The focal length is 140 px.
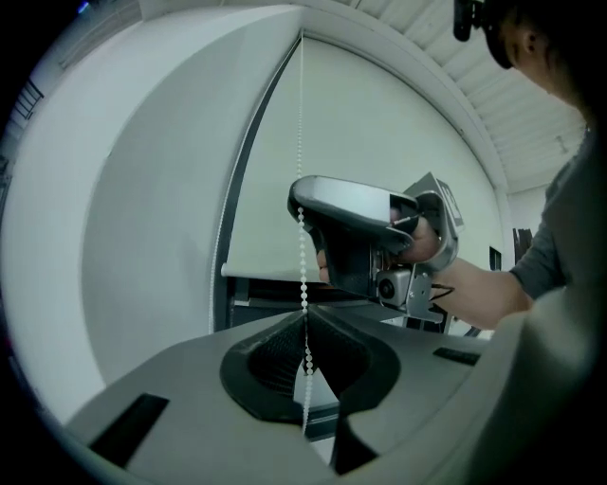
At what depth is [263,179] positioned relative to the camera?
255 millimetres

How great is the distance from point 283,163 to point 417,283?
29.0 cm

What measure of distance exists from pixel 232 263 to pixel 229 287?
0.140 feet

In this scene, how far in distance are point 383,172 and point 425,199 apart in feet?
0.919

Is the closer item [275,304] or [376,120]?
[275,304]

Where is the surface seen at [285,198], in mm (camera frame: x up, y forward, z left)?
(80, 257, 32)

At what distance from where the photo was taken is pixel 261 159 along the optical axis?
0.850 feet

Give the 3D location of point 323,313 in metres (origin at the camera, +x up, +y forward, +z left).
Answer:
(-0.049, 0.091, -0.015)

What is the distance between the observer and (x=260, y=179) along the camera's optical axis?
10.00 inches

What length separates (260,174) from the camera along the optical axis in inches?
10.04

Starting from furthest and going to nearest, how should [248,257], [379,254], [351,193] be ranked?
[248,257] > [379,254] > [351,193]

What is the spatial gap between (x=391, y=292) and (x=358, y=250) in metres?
0.049

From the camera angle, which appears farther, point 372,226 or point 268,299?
point 268,299

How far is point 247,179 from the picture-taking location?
9.78 inches

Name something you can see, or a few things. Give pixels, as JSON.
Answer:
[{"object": "bead chain", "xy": [303, 268]}]

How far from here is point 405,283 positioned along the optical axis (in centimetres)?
10.0

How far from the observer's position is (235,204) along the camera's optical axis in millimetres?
239

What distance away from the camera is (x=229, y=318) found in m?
0.218
